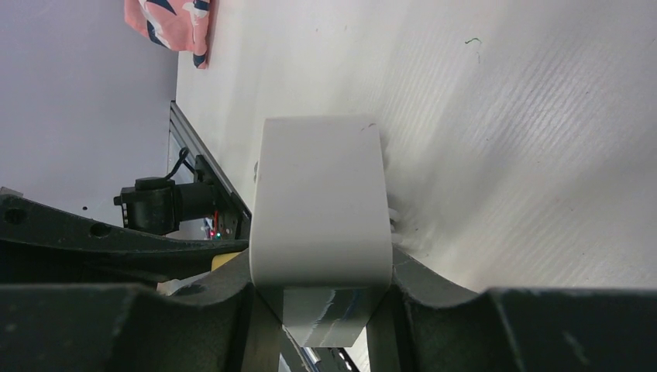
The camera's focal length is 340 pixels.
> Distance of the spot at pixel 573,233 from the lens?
17.9 cm.
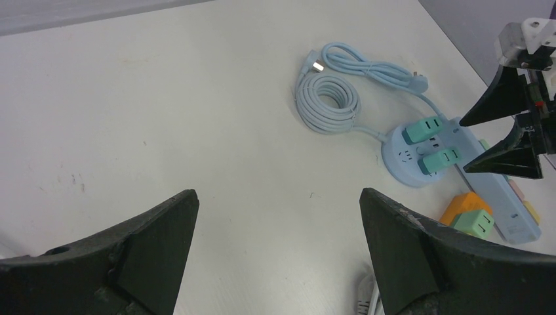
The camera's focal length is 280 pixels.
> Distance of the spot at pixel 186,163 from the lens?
38.7 cm.
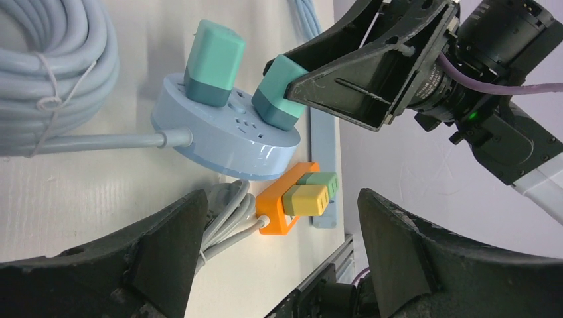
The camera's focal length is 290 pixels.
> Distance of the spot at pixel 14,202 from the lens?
14.0 cm.
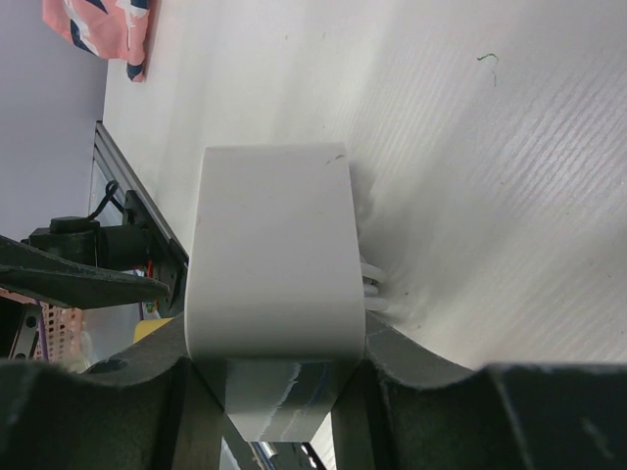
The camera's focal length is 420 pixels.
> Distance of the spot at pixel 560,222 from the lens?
19.9 cm.
